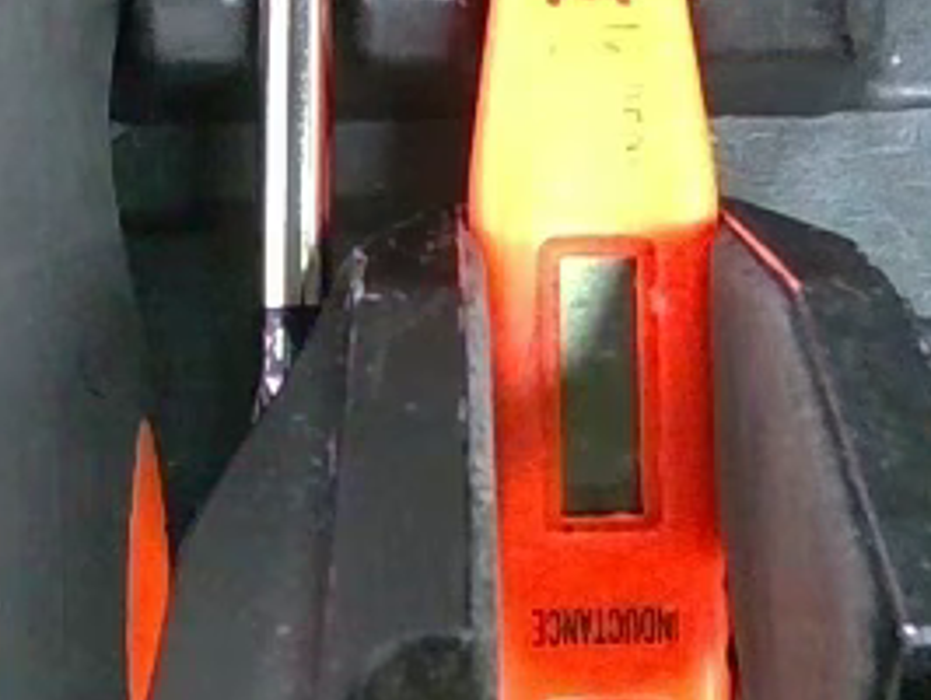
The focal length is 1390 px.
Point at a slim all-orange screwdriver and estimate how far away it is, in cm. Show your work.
Pixel: (596, 173)
Edge pixels: (479, 159), (713, 152)
Size in the image = √((713 - 479)² + (159 - 152)²) = 234 px
Real size ≈ 1.6 cm
Depth = focal length × real size / size in the image = 1390 × 1.6 / 234 = 9.5 cm
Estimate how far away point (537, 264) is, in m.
0.091
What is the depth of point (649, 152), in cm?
9.2
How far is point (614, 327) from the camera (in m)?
0.091
